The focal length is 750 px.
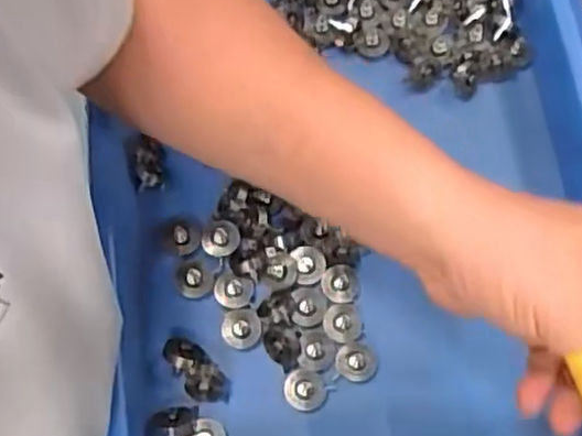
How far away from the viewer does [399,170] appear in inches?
12.20

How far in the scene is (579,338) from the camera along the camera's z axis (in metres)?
0.292

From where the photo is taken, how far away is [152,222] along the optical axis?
44.9 centimetres

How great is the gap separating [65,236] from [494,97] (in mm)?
303

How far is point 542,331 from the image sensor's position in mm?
293

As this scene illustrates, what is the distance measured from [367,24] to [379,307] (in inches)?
7.48

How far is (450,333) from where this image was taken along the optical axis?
1.398 ft

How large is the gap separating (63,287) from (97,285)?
25mm

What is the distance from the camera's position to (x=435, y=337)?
425 millimetres

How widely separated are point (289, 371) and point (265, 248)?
0.072 meters

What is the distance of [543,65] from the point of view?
48.0 centimetres

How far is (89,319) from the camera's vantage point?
316 mm

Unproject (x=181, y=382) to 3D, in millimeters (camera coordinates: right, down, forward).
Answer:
(-59, 90, 410)

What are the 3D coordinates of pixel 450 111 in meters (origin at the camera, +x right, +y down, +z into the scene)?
(0.104, -0.069, 0.481)

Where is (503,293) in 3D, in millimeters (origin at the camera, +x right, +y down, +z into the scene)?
(85, 30, 294)

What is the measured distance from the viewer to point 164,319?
0.426 metres
